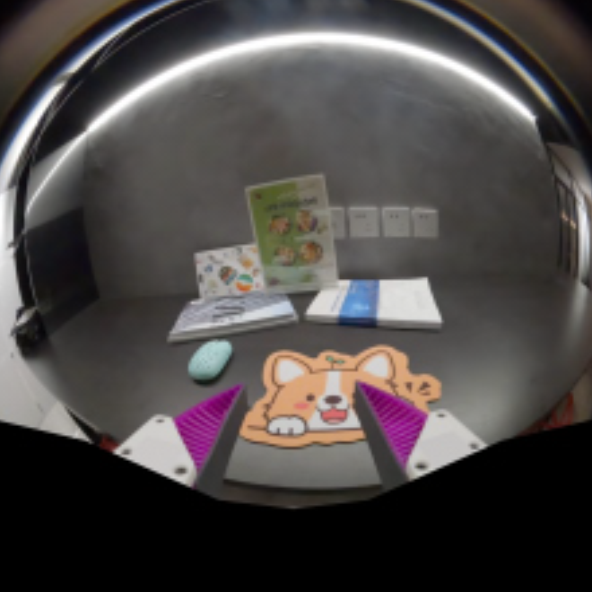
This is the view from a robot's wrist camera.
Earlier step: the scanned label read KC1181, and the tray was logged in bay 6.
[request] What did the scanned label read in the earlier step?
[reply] The scanned label read KC1181.
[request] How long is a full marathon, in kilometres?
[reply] About 42.2 kilometres
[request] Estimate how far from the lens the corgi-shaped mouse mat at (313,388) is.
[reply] ~321 millimetres
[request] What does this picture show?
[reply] It shows a wide-angle view from a gripper facing a dark table with a cartoon dog mat, a computer mouse, booklets and standing cards.
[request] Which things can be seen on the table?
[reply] Dog mat, mouse, booklets, patterned card, green upright card
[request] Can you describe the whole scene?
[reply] A two-fingered gripper with purple ridged pads reaches over a dark table that holds a cartoon dog mat and a pale green computer mouse. Behind them are booklets, a small patterned card and an upright green and white card with food pictures. A grey wall with a row of white wall plates is at the back, lit by a bright strip of light.
